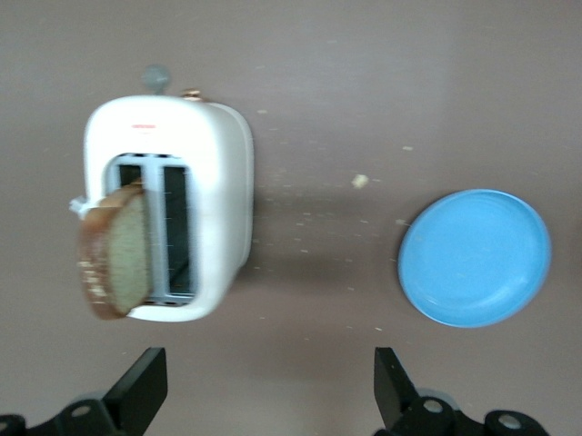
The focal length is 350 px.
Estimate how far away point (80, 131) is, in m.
0.472
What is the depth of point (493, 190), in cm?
45.8
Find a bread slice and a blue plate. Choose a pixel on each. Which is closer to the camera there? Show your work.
Bread slice: pixel (114, 241), depth: about 27.9 cm
Blue plate: pixel (476, 252), depth: about 49.3 cm
Compare the depths: 27.9 < 49.3
Closer to the camera: bread slice
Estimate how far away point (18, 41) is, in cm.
44.7
